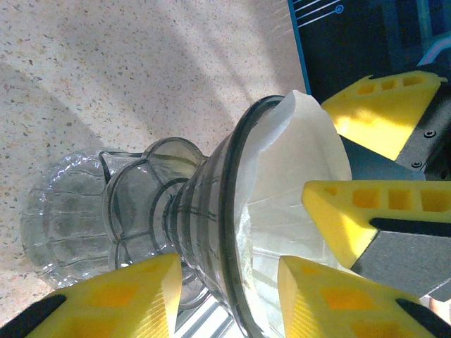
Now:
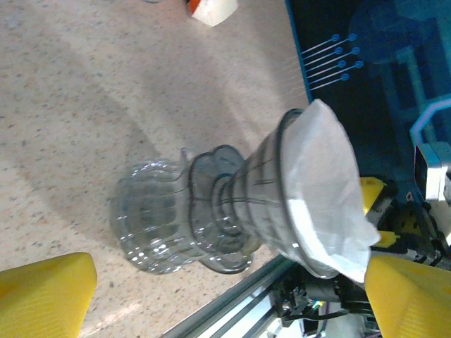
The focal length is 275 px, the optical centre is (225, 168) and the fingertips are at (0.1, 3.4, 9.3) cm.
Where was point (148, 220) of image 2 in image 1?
[71, 249]
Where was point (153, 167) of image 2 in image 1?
[78, 167]
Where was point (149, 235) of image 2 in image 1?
[75, 267]
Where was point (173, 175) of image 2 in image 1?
[100, 184]
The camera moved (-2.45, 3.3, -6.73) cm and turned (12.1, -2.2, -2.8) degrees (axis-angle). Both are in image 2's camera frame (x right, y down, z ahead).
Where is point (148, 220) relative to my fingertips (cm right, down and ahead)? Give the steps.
In image 1: (71, 249)
Lens distortion: small
Without the rotation = (71, 249) rotated by (-12.1, 2.2, 2.8) degrees = (67, 306)
Disparity in y = 306 - 220 = 86 px
Pixels from centre = 306 - 168 = 138 px
Depth = (focal length * move down - pixels from centre * move ahead) / disparity = (275 * 3.3 - 138 * (-6.73)) / 86 = (907.5 - (-928.74)) / 86 = 1836.24 / 86 = 21.4 cm
Right of the camera = (x - centre x) * depth / focal length = (148 - 225) * 21.4 / 275 = -6.0 cm
Down from the camera = (y - centre y) * depth / focal length = (220 - 168) * 21.4 / 275 = 4.0 cm
Offset = (right, down, depth) - fingertips = (-6.0, 4.0, 21.4) - (0.1, 3.4, 9.3) = (-6.1, 0.6, 12.1) cm
If I closed now, would that point be between the fingertips? no
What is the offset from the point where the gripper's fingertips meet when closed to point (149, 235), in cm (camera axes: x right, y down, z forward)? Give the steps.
In image 1: (75, 267)
Lens distortion: small
Without the rotation = (75, 267) rotated by (-12.1, 2.2, 2.8) degrees = (67, 328)
Disparity in y = 328 - 235 = 93 px
Pixels from centre = 328 - 168 = 160 px
Depth = (focal length * move down - pixels from centre * move ahead) / disparity = (275 * 3.3 - 160 * (-6.73)) / 93 = (907.5 - (-1076.8)) / 93 = 1984.3 / 93 = 21.3 cm
Right of the camera = (x - centre x) * depth / focal length = (149 - 225) * 21.3 / 275 = -5.9 cm
Down from the camera = (y - centre y) * depth / focal length = (235 - 168) * 21.3 / 275 = 5.2 cm
Offset = (right, down, depth) - fingertips = (-5.9, 5.2, 21.3) - (0.1, 3.4, 9.3) = (-6.0, 1.8, 12.0) cm
If I closed now, would that point be between the fingertips? no
